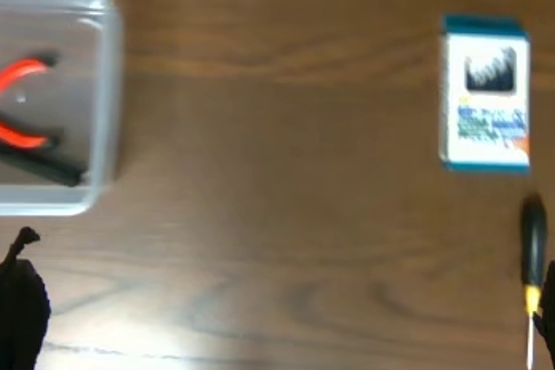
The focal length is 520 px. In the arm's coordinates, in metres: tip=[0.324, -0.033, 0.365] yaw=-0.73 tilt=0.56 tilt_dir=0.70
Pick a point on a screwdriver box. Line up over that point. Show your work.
Screwdriver box: at (487, 45)
Going straight down, the gripper lands at: (251, 202)
Gap right in the image ≈ 0.213 m
Gap up in the image ≈ 0.146 m
Image right, in the arm's axes = (cos(yaw), sin(yaw)) = (cos(-0.73), sin(-0.73)) = (0.745, -0.667)
Image up, in the arm's axes = (-sin(yaw), cos(yaw)) = (0.667, 0.745)
Move = gap right · image right + gap up · image up = 0.213 · (0.745, -0.667) + 0.146 · (0.667, 0.745) = (0.256, -0.033) m
Target = tip + move = (0.324, -0.033) + (0.256, -0.033) = (0.580, -0.066) m
Distance to move = √(0.256² + (-0.033)²) = 0.258 m
Lined up already (within 0.02 m)? 0.258 ≥ 0.02, so no
